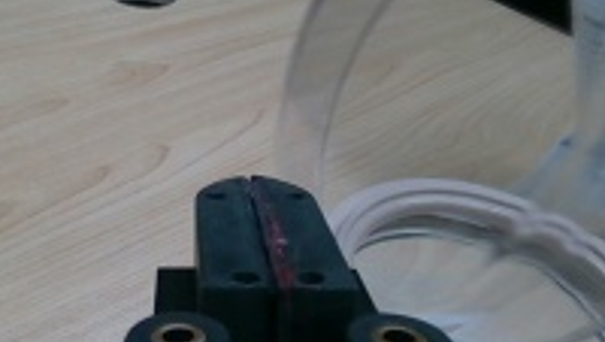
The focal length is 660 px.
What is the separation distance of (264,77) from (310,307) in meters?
0.31

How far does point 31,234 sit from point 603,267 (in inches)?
7.68

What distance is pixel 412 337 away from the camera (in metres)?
0.07

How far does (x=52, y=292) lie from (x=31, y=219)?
0.131 ft

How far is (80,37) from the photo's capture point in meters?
0.38

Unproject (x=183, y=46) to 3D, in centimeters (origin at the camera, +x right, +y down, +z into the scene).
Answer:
(-7.3, -7.5, 39.2)

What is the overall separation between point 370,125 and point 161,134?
0.379 ft

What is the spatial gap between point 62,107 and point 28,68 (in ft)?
0.14

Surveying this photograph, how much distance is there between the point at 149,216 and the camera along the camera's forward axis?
27.2 cm

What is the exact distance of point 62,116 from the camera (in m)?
0.31

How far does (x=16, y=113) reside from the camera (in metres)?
0.31

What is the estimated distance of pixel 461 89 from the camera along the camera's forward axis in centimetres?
42.4

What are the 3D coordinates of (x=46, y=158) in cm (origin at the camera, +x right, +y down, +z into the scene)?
(-11.6, -0.6, 28.5)

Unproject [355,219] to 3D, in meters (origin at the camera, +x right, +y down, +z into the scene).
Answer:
(0.012, 0.012, 0.169)

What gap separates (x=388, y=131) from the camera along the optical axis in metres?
0.37

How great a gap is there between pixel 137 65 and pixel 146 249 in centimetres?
14.5

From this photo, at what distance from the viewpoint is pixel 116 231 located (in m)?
0.26

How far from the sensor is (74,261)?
0.24m
